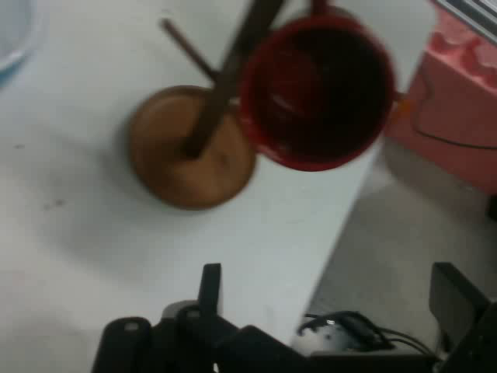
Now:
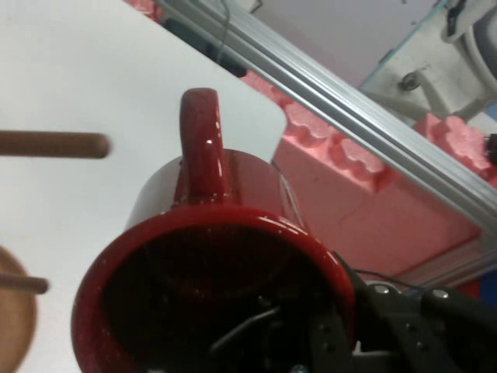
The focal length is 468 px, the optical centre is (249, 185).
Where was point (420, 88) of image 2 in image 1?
out of view
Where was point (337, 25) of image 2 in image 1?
out of view
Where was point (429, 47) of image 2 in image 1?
out of view
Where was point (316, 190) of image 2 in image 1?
[444, 99]
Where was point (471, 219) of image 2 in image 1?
out of view
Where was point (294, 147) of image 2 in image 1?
[429, 55]
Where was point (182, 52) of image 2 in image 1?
out of view
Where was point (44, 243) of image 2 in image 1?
hidden
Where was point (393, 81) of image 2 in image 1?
out of view
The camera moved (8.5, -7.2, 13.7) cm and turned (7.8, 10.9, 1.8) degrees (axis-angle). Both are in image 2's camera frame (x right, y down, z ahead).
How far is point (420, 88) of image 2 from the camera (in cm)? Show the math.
Same point in image 1: out of view, so can't triangulate
Depth ≈ 207.0 cm
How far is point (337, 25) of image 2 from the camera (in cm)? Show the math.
Same point in image 1: out of view, so can't triangulate
Depth ≈ 96.1 cm
